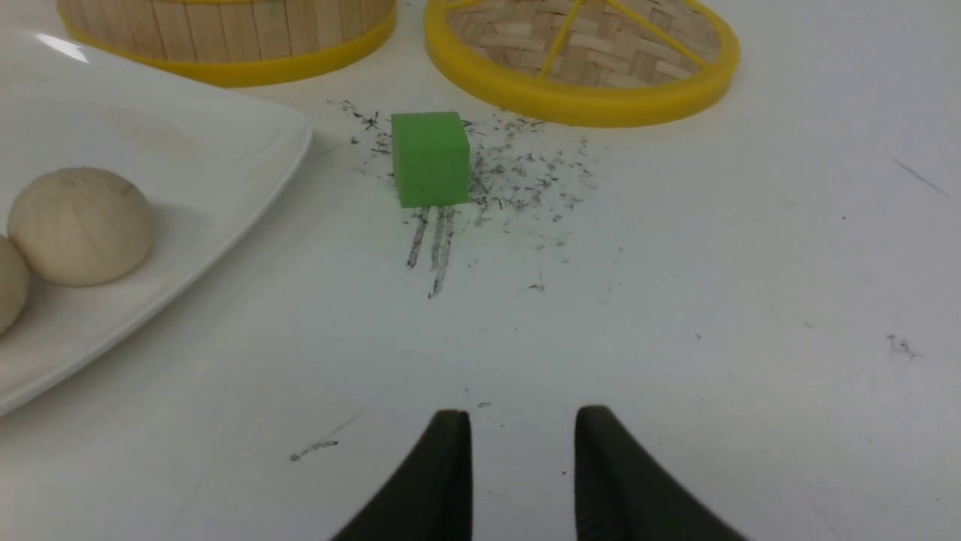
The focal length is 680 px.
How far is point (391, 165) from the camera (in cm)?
37.3
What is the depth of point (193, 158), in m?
0.353
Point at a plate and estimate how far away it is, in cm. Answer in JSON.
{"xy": [208, 145], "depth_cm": 36.0}
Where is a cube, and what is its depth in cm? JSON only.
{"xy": [432, 147], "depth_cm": 32.8}
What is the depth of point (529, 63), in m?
0.423
